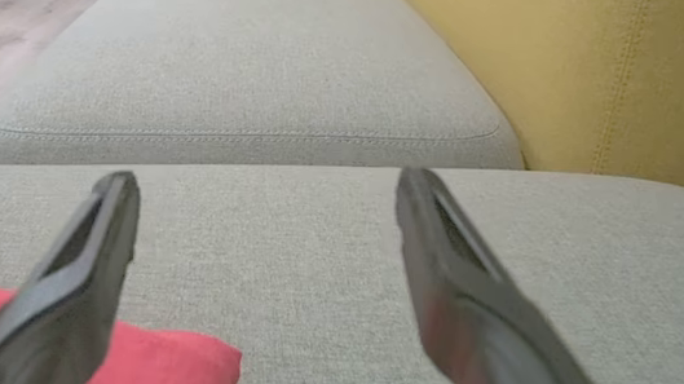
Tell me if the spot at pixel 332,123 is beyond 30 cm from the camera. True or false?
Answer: true
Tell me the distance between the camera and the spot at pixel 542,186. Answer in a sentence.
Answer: That's 46.9 cm.
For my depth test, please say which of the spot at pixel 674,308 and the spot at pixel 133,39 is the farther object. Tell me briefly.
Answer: The spot at pixel 133,39, by depth.
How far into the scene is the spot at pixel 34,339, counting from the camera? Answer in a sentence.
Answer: That's 7.1 cm.
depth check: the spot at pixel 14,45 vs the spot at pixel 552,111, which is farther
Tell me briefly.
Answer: The spot at pixel 14,45.
